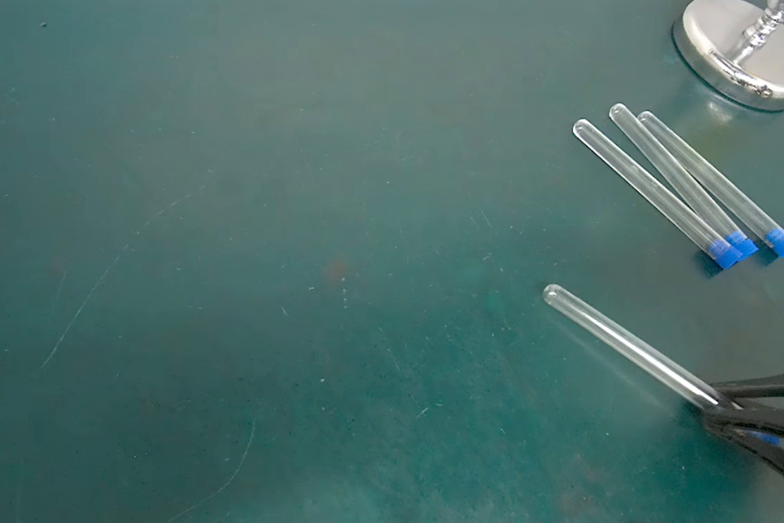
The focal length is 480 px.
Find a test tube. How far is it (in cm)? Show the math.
Location: (677, 211)
Endpoints: (577, 121), (733, 263)
Apparent size = √((733 - 577)² + (263 - 121)²) = 211 px
Physical size ≈ 16.5 cm
Depth = focal length × physical size / apparent size = 480 × 16.5 / 211 = 37.5 cm
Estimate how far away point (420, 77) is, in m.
0.410
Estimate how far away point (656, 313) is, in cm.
34.4
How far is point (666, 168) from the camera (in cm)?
41.4
